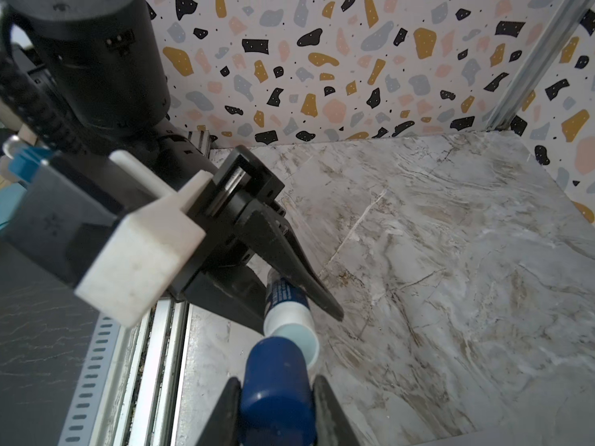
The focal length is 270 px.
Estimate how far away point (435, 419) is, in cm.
33.2
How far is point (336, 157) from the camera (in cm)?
60.0
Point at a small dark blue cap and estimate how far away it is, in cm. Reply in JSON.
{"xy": [276, 396], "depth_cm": 7.4}
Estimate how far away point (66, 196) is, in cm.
7.4
